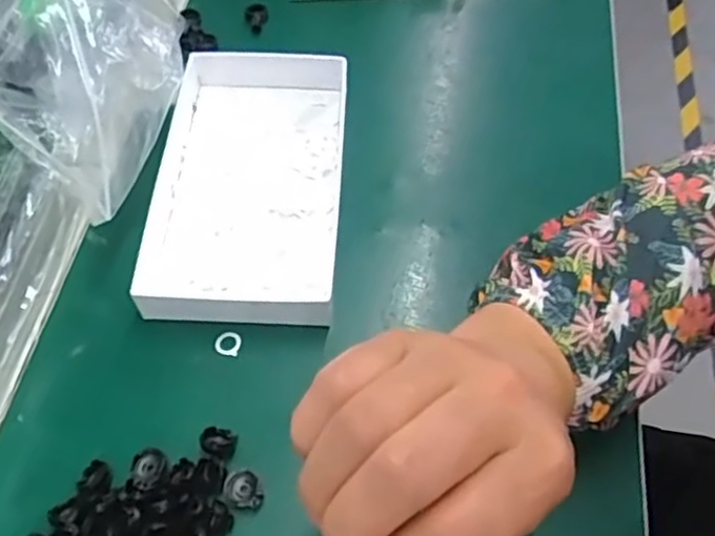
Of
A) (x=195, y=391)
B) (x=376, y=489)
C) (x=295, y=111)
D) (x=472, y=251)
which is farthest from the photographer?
(x=295, y=111)

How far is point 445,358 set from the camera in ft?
0.662

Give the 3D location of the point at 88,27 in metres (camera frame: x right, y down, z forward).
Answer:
(-0.130, -0.116, 0.332)

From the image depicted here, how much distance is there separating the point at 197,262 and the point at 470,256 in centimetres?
15.0

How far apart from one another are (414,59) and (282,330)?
21.9cm

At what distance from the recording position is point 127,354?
34.4 centimetres

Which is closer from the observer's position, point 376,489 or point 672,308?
point 376,489

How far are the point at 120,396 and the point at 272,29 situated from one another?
278mm

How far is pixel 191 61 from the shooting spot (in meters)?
0.433

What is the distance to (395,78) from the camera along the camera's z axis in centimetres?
45.0

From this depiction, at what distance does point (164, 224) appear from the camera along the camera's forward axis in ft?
1.253

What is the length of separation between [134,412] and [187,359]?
1.39 inches

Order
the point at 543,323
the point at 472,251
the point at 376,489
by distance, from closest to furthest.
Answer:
the point at 376,489 → the point at 543,323 → the point at 472,251

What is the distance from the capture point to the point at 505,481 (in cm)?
18.0

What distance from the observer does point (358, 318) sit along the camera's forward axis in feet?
1.178

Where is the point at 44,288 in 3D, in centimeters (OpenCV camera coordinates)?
(-16.1, 1.1, 35.2)

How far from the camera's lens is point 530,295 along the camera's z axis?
0.905ft

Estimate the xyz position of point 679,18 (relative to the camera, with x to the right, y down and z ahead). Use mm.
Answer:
(838, -650, 1780)

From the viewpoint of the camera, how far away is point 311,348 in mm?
354

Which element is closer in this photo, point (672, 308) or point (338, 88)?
point (672, 308)

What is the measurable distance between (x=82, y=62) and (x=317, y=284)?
156 mm

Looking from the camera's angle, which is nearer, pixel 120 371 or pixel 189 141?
pixel 120 371

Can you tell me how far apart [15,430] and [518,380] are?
0.826 ft
